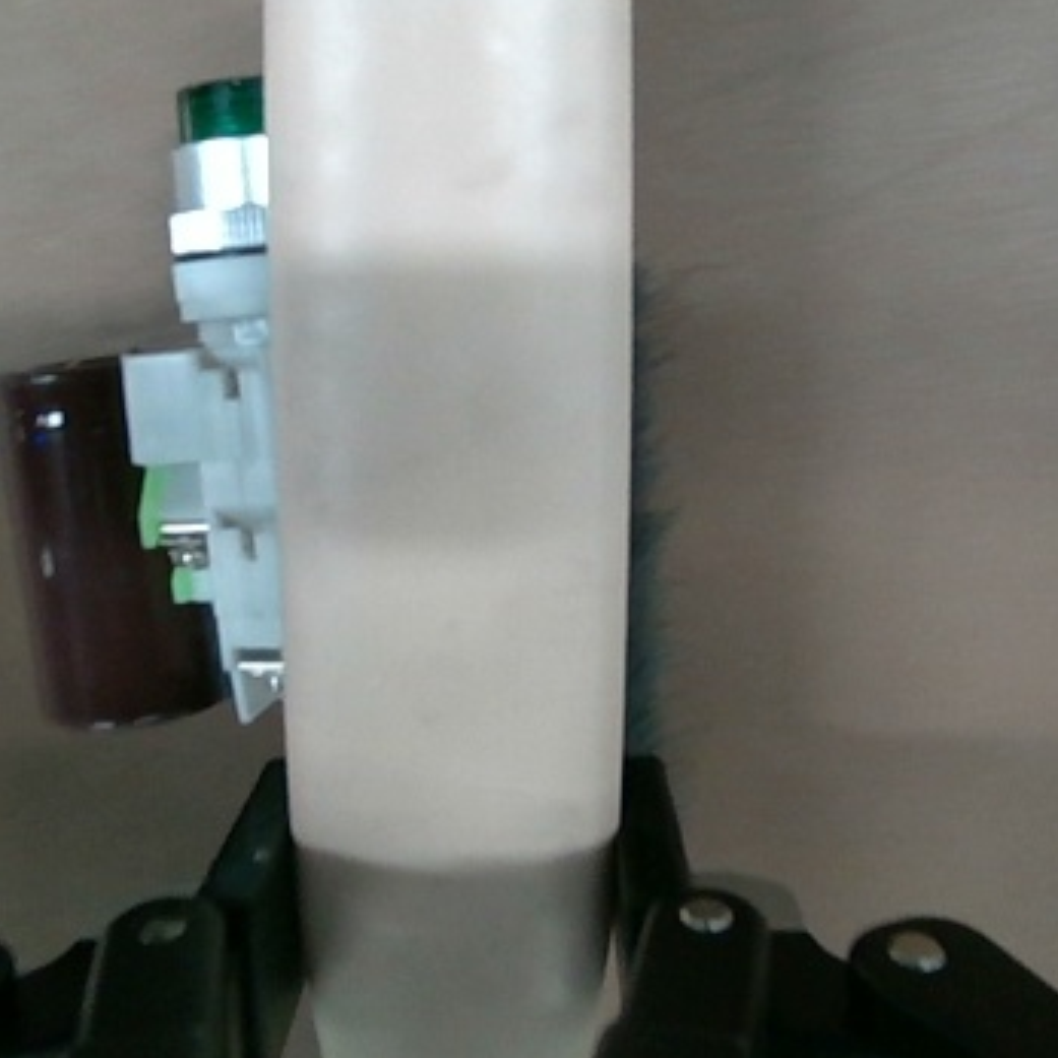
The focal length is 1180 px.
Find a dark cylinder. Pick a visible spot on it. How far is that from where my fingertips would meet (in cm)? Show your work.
Where the fingertips would meet: pixel (463, 818), depth ~ 16.4 cm
Dark cylinder: pixel (123, 657), depth ~ 15.7 cm
Ahead = object depth - fingertip depth = 15.7 - 16.4 = -0.7 cm
Right of the fingertips ~ -4.5 cm
Down from the fingertips ~ -2.4 cm
Straight-line distance = sqrt(ahead**2 + right**2 + down**2) = sqrt((-0.7)**2 + (-4.5)**2 + (-2.4)**2) = 5.1 cm
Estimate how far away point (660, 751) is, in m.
0.17
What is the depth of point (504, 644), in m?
0.11
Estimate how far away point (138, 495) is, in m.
0.15
